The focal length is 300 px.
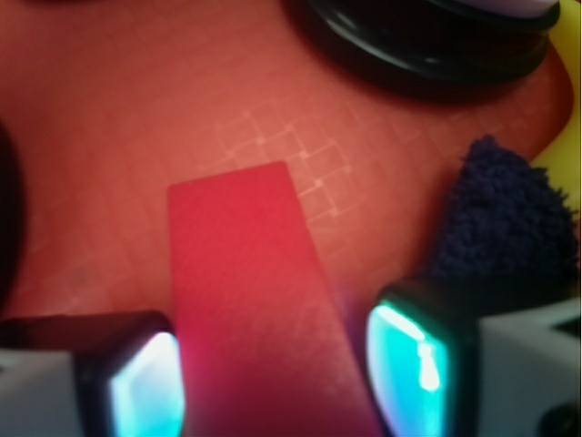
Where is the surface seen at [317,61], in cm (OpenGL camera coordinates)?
(1.3, 4.9, -8.9)

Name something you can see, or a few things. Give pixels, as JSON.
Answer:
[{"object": "dark blue cloth", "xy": [500, 219]}, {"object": "small flat red block", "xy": [246, 274]}]

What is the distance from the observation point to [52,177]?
0.256 feet

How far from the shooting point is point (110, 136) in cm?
8.1

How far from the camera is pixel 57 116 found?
81 mm

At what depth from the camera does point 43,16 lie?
0.09m

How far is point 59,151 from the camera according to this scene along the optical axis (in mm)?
79

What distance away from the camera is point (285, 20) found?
91 mm

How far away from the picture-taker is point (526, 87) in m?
0.09

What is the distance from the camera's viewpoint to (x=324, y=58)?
3.54 inches
